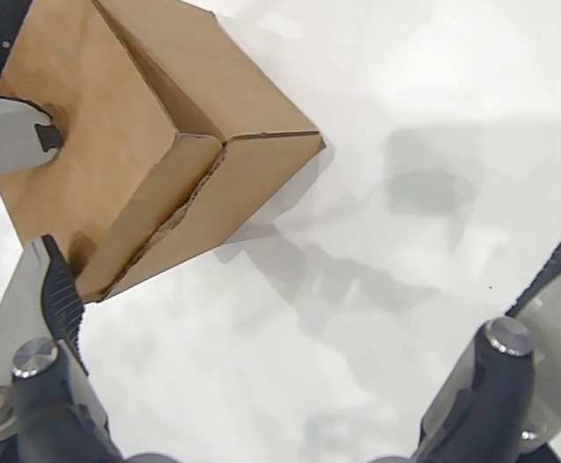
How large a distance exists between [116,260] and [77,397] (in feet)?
0.219

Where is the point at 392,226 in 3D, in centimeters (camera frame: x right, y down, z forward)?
(4.7, -0.3, 18.0)

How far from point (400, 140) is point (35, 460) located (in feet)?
0.503

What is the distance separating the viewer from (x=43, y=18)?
0.131 metres

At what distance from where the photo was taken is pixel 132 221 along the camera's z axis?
0.128 metres

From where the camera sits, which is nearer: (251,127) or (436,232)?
(251,127)

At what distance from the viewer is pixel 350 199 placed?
18.4 cm

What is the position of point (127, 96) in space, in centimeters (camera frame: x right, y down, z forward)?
(-4.3, -3.8, 11.6)

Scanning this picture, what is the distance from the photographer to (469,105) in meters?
0.156

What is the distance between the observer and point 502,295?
167mm

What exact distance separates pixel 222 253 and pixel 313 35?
113 millimetres

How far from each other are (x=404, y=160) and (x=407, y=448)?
0.445ft

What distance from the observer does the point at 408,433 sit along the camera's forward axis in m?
0.200

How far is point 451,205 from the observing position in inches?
6.59

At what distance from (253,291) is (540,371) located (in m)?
0.155

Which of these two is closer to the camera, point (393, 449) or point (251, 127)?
point (251, 127)

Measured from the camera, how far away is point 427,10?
154mm

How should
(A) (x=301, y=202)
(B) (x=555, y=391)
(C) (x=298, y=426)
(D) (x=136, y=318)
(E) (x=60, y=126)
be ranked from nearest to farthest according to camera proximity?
1. (B) (x=555, y=391)
2. (E) (x=60, y=126)
3. (A) (x=301, y=202)
4. (C) (x=298, y=426)
5. (D) (x=136, y=318)

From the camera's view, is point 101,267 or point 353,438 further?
point 353,438

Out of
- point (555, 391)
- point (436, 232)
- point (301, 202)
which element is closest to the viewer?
point (555, 391)

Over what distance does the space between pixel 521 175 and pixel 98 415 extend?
15.5cm

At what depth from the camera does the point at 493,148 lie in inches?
6.15

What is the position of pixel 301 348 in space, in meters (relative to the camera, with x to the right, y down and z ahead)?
(0.009, 0.057, 0.213)
